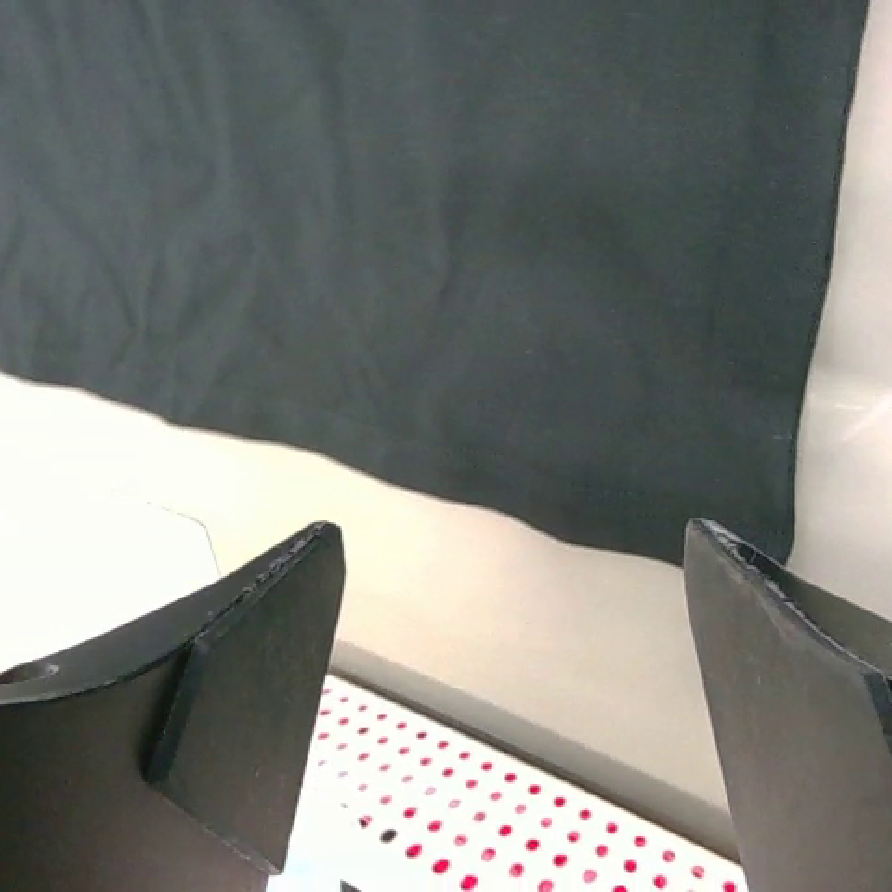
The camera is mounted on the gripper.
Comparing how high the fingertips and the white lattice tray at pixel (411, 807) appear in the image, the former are higher.
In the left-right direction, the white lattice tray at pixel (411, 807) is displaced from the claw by 3.8 centimetres left.
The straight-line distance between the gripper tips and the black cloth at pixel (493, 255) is 10.0 centimetres.
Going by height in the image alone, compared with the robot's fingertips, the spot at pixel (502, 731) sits lower.
